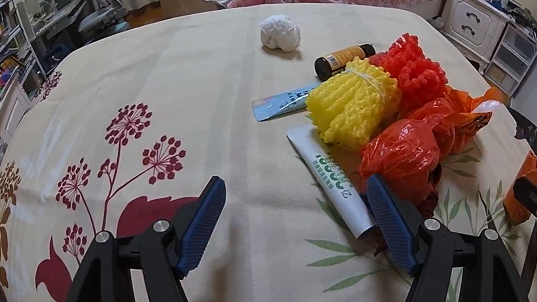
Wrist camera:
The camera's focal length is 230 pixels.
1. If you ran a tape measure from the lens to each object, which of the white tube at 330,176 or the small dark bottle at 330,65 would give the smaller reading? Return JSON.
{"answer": "the white tube"}
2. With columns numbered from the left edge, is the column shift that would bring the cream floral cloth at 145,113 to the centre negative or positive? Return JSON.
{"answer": "positive"}
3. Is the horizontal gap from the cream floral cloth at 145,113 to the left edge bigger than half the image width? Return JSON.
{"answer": "no"}
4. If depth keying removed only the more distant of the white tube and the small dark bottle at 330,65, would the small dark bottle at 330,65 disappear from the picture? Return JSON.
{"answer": "yes"}
